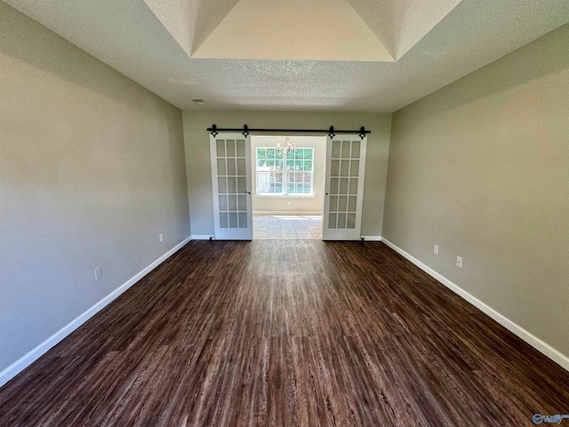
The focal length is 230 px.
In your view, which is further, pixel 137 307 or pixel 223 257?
pixel 223 257

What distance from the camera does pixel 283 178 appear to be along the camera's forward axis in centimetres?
759

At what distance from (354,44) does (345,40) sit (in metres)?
0.09

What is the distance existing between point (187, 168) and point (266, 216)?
3.30m

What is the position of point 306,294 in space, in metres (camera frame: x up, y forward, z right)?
(-0.94, 2.65, 0.25)

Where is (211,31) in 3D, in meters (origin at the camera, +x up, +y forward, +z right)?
(1.67, 2.08, -0.67)

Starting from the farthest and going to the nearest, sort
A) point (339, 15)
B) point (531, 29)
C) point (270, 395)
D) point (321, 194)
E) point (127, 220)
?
point (321, 194)
point (127, 220)
point (339, 15)
point (531, 29)
point (270, 395)

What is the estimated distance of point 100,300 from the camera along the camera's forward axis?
229 cm

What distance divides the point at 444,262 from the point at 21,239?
410cm

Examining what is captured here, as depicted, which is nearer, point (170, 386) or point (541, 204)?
point (170, 386)

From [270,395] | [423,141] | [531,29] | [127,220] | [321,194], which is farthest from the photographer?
[321,194]

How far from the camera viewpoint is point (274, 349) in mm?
1806

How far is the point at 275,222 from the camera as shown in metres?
6.30

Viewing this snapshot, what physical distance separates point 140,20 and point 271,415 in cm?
270

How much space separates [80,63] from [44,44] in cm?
32

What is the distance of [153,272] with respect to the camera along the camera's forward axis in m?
3.14

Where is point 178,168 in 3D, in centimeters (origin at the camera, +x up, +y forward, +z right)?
(79, 399, -187)

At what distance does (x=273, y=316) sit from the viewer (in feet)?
7.31

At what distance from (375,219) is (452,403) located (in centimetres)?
348

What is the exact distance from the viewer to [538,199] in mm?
1822

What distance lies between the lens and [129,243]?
2729mm

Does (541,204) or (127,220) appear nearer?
(541,204)

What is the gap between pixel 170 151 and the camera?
3.70m
